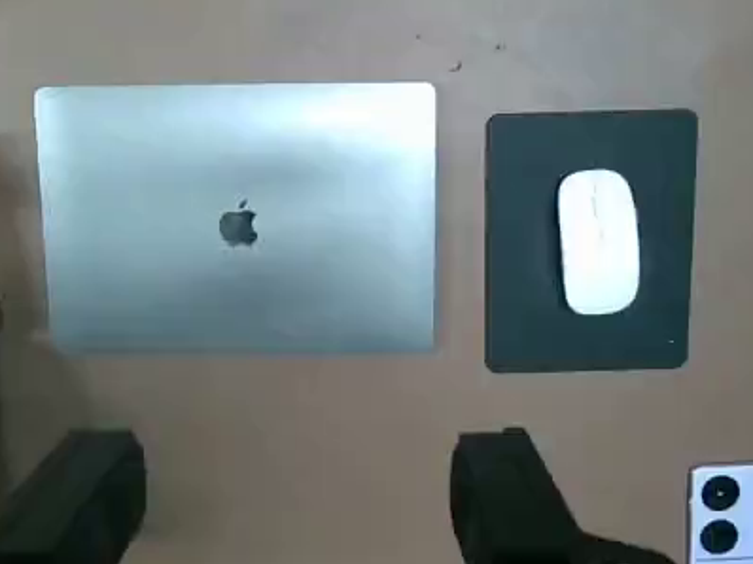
- If the arm reached for the image centre instead of the silver laptop, which way would it need to shift to reach the silver laptop, left or right?
= left
- Does the silver laptop appear somewhere other than right of the photo's centre?
= yes
